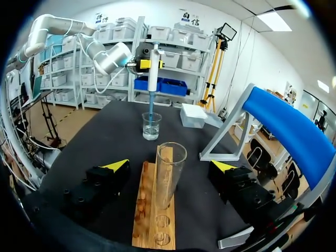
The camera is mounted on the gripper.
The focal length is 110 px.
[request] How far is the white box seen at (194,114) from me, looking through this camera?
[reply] The camera is 0.48 meters from the white box seen at (194,114).
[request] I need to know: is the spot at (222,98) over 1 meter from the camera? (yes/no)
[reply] yes
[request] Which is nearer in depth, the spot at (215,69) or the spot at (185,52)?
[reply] The closer one is the spot at (185,52).
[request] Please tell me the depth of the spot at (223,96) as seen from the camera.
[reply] 2.32 meters from the camera.
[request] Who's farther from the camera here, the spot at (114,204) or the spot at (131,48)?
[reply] That would be the spot at (131,48).
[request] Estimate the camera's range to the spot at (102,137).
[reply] Approximately 0.35 meters.
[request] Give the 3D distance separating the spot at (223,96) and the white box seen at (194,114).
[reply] They're about 2.24 meters apart.
